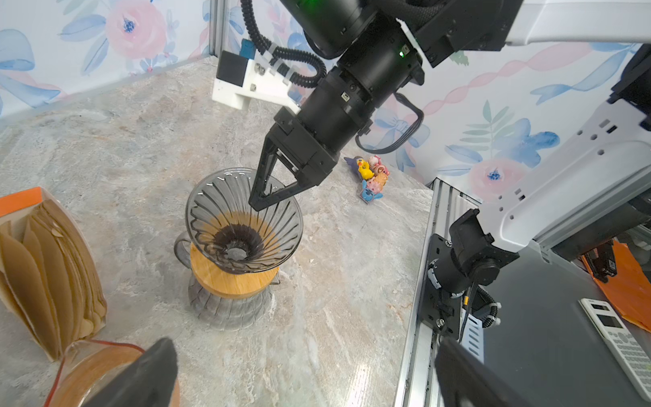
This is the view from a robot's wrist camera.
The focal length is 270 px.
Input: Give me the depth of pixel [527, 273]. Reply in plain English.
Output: 0.631 metres, roughly.
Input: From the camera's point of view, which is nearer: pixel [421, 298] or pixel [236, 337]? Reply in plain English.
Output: Pixel [236, 337] is the nearer one.
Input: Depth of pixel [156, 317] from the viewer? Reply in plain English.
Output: About 0.327 metres from the camera.
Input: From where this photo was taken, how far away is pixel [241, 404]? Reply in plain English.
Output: Looks like 0.308 metres.
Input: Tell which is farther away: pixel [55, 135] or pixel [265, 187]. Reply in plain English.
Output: Pixel [55, 135], by depth.
